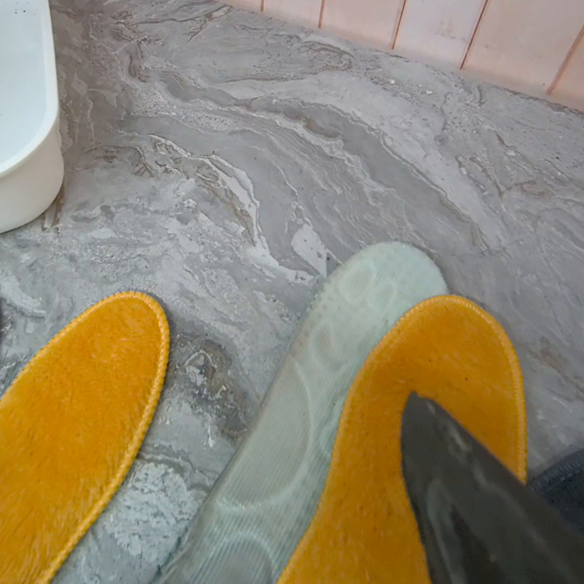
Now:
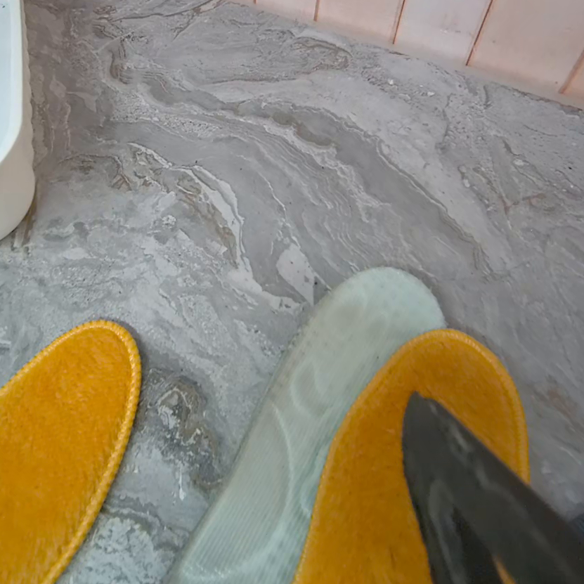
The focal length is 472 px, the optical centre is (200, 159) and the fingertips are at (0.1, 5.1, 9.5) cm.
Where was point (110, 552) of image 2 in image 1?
[147, 493]
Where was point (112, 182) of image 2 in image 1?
[134, 170]
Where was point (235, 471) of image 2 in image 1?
[259, 421]
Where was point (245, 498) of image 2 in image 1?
[269, 442]
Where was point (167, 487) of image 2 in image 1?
[197, 436]
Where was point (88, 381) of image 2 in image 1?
[121, 343]
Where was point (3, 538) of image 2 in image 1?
[49, 479]
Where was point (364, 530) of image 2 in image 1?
[380, 464]
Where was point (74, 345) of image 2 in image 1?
[107, 312]
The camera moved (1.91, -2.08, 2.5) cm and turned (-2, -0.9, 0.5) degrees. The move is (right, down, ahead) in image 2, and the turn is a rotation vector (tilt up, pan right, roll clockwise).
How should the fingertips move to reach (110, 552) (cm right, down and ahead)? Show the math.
Same point in image 1: (147, 493)
Lens distortion: small
With the camera's turn undone = (147, 493) rotated by (2, 0.9, -0.5) degrees = (158, 469)
Parallax in y = 469 - 552 = -83 px
Pixels from centre = 469 - 159 = 310 px
Depth = (focal length × move down - pixels from centre × move ahead) / parallax = (472 × (-2.08) - 310 × 2.5) / (-83) = (-981.76 - 775) / (-83) = -1756.76 / (-83) = 21.2 cm
Right of the camera ≈ -4.0 cm
Down from the camera ≈ 16.5 cm
From the fingertips = (right, down, depth) - fingertips = (-4.0, 16.5, 21.2) - (0.1, 5.1, 9.5) = (-4.1, 11.4, 11.7) cm
Between the fingers? no
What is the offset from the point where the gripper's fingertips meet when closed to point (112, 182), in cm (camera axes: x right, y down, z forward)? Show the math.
Same point in image 1: (134, 170)
Lens distortion: small
With the camera's turn undone = (134, 170) rotated by (2, 0.9, -0.5) degrees = (142, 154)
Parallax in x = 142 - 112 = 30 px
Pixels from centre = 142 - 200 = -58 px
Depth = (focal length × move right - pixels from centre × move ahead) / parallax = (472 × 1.91 - (-58) × 2.5) / 30 = (901.52 - (-145)) / 30 = 1046.52 / 30 = 34.9 cm
Right of the camera = (x - centre x) × depth / focal length = (112 - 200) × 34.9 / 472 = -6.5 cm
Down from the camera = (y - centre y) × depth / focal length = (182 - 159) × 34.9 / 472 = 1.7 cm
From the fingertips = (right, down, depth) - fingertips = (-6.5, 1.7, 34.9) - (0.1, 5.1, 9.5) = (-6.6, -3.4, 25.4) cm
Between the fingers? no
